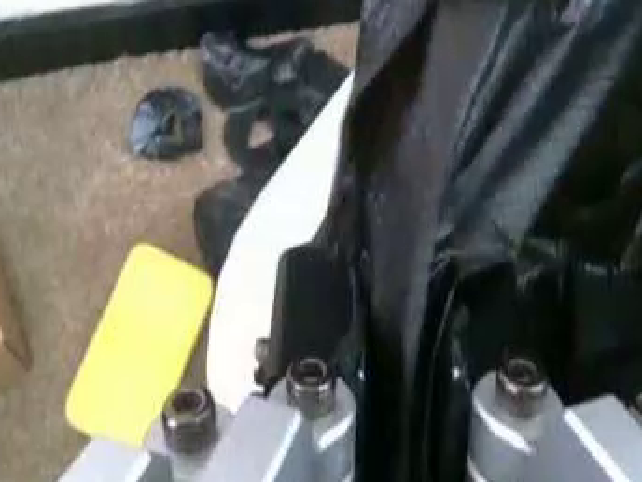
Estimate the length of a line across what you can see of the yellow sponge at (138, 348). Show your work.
True size ≈ 6.7 cm
Edges: (95, 329), (184, 369)
Size in the image = √((184 − 95)² + (369 − 329)²) = 98 px
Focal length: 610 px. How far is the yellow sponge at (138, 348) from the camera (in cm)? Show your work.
Distance = focal length × true size / size in the image = 610 × 6.7 / 98 = 41.7 cm
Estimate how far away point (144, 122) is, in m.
0.514
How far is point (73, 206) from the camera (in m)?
0.486
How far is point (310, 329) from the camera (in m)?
0.101
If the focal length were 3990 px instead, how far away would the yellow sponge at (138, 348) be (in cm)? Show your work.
Distance = focal length × true size / size in the image = 3990 × 6.7 / 98 = 272.8 cm
